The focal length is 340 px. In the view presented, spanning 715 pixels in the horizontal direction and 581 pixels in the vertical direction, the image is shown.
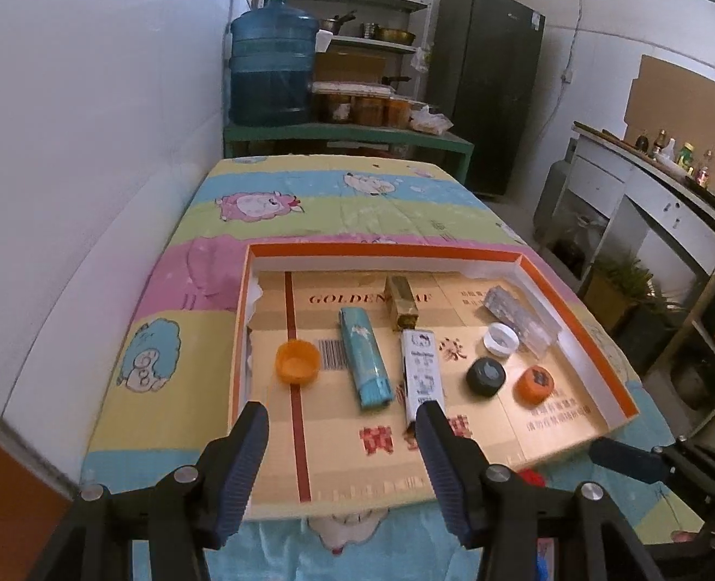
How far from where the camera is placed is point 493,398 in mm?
225

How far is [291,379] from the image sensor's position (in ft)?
0.679

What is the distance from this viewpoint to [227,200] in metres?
0.451

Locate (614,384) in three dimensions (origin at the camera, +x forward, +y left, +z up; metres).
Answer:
(0.217, -0.222, -0.073)

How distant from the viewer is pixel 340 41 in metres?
1.595

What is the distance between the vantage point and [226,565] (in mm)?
116

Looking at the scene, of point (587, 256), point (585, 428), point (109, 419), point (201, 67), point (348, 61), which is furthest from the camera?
point (587, 256)

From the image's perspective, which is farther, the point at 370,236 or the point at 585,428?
the point at 370,236

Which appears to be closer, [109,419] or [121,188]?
[109,419]

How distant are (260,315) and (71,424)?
168 mm

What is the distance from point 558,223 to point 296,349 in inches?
62.41

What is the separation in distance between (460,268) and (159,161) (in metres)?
0.376

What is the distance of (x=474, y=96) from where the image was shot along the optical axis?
1.713 m

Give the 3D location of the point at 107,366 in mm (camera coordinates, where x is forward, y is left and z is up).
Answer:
(198, 190, -53)

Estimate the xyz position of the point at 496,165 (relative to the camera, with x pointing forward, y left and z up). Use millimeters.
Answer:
(2063, -955, 874)

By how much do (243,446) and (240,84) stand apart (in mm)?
1037

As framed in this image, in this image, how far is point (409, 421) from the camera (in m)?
0.196

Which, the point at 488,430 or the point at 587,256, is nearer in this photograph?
the point at 488,430

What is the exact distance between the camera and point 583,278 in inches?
48.22

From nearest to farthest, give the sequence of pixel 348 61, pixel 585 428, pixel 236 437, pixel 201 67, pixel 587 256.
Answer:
pixel 236 437
pixel 585 428
pixel 201 67
pixel 348 61
pixel 587 256

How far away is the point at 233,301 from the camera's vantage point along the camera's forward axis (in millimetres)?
276

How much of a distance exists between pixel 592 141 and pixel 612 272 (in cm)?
56.1

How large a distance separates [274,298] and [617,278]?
55.01 inches
